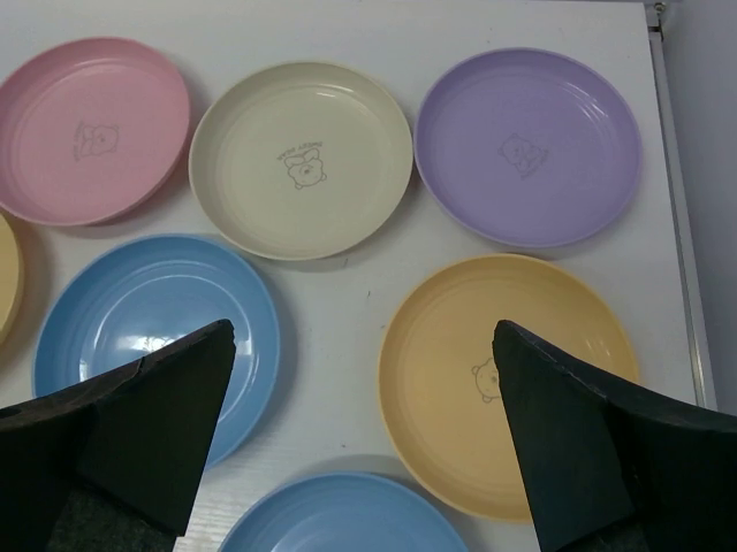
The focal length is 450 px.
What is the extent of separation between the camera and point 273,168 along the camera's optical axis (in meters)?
0.417

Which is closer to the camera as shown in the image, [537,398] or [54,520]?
[54,520]

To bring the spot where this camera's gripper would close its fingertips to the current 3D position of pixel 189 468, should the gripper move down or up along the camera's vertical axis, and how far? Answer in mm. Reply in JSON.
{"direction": "down", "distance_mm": 31}

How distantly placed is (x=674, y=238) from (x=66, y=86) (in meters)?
0.593

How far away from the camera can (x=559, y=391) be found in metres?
0.095

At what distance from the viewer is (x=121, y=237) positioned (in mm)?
407

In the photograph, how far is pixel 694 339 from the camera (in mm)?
376

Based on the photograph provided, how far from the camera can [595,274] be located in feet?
1.259

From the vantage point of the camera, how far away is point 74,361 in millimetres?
370

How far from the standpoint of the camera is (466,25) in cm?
45.8

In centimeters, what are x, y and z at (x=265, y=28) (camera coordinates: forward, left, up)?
(46.7, 11.6, 25.6)

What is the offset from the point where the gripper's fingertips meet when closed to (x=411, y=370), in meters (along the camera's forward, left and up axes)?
(0.214, -0.033, -0.059)

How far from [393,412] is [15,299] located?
1.062 feet

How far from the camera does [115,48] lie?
0.445m

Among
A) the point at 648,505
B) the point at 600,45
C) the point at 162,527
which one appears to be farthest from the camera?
the point at 600,45

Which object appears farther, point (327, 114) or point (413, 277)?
point (327, 114)

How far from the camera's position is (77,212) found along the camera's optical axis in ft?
1.342

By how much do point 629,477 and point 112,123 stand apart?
503mm

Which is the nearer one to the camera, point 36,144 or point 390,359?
point 390,359

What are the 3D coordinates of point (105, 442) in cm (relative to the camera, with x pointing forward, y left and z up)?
(8.1, 4.9, -3.0)

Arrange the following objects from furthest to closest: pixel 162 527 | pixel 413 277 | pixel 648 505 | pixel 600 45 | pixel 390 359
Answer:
1. pixel 600 45
2. pixel 413 277
3. pixel 390 359
4. pixel 162 527
5. pixel 648 505

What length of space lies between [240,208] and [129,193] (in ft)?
0.343

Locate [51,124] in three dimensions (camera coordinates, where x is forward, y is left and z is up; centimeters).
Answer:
(43.6, 31.8, 14.6)

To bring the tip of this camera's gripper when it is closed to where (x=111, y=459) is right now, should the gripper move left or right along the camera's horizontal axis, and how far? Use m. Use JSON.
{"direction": "left", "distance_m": 0.043}

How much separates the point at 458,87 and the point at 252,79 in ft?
0.637

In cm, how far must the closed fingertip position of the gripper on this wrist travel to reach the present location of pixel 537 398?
6.1

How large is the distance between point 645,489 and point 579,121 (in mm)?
424
